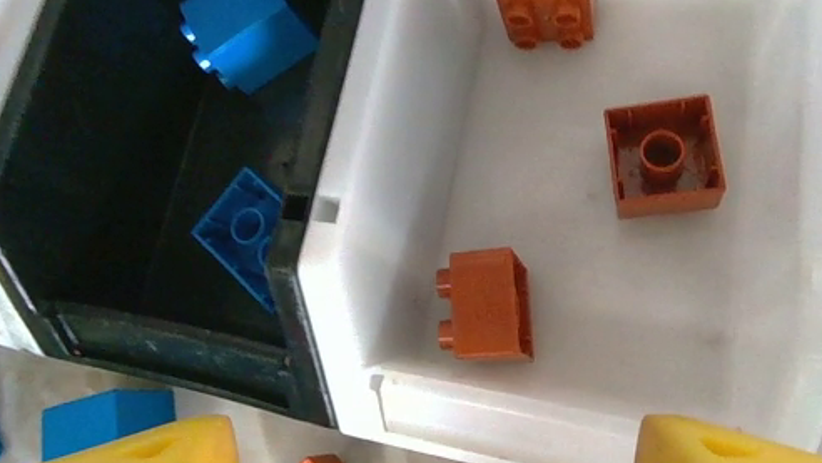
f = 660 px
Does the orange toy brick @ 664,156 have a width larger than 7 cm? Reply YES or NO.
NO
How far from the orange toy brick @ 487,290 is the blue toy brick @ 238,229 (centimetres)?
9.8
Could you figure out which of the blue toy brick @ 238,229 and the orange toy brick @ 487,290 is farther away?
blue toy brick
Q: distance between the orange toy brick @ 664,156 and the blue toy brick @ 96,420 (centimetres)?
20.9
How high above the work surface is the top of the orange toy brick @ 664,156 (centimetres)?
2.8
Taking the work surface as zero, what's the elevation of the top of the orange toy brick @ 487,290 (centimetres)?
3.4
